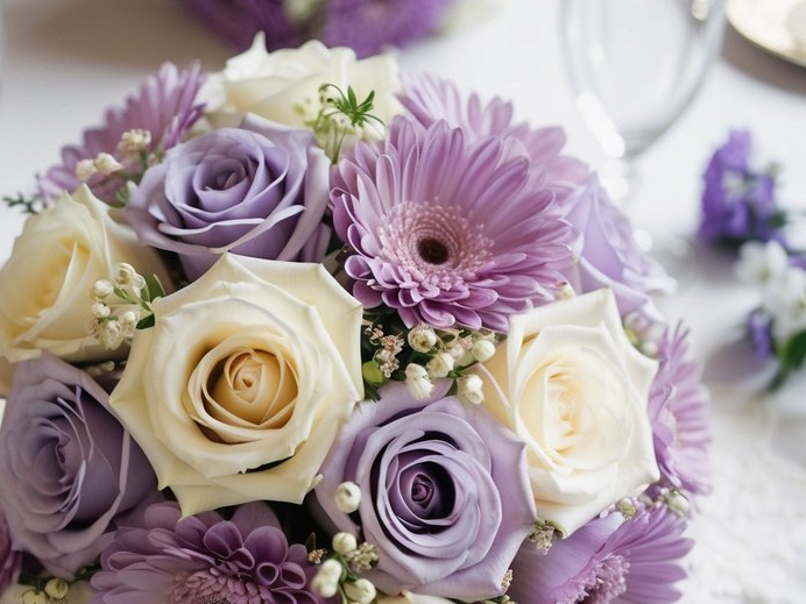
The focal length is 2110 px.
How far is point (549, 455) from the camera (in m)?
0.73
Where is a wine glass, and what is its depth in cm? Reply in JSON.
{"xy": [642, 11], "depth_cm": 98.1}
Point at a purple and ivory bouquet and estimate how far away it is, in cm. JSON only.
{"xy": [322, 439], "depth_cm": 71.5}
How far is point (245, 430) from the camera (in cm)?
71.3
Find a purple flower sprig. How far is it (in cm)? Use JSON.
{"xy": [740, 197], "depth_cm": 103.4}
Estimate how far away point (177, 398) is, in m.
0.72
